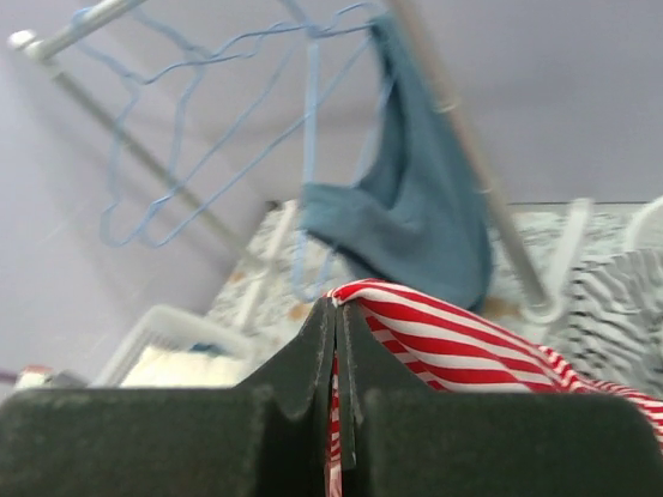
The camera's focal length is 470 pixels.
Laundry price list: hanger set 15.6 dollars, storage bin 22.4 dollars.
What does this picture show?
A dark gripper holds a striped cloth in front of a rack with hangers and other fabric items.

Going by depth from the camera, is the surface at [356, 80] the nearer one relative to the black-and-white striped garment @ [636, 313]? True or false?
False

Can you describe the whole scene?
In the foreground, dark gripper fingers pinch a piece of striped fabric. Behind it, out of focus, are light blue hangers on a pale rack, with a blue-grey cloth draped over one of them. A white bin sits at the lower left, and another striped cloth is at the right, against a plain greyish wall.

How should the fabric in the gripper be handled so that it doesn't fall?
Keep a firm pinch on it.

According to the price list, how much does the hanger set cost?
15.6 dollars

